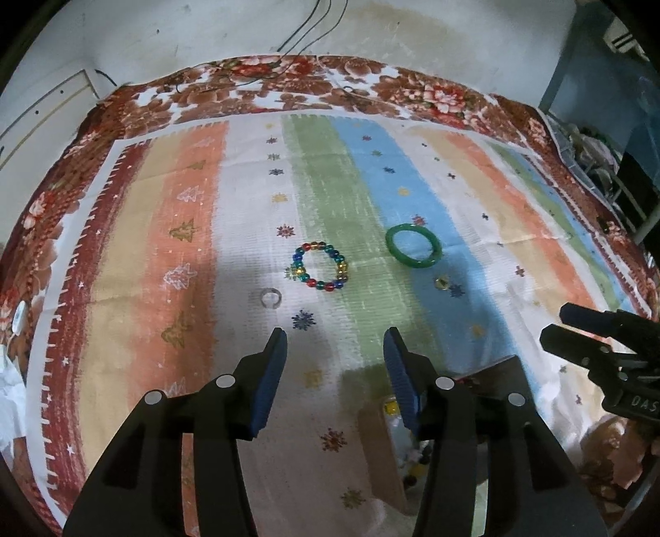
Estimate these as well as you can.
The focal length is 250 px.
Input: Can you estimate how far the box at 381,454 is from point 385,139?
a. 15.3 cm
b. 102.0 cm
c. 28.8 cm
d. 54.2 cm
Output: d
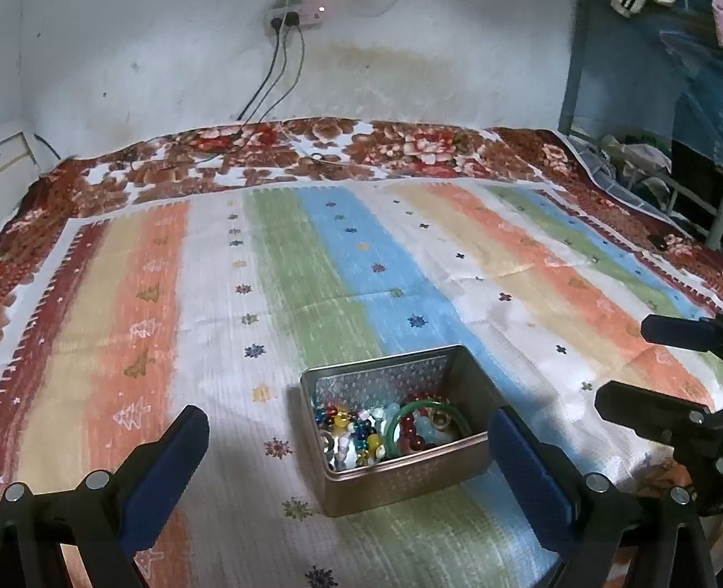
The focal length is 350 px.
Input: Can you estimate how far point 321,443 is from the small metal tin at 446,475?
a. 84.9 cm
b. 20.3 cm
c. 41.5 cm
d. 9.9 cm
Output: d
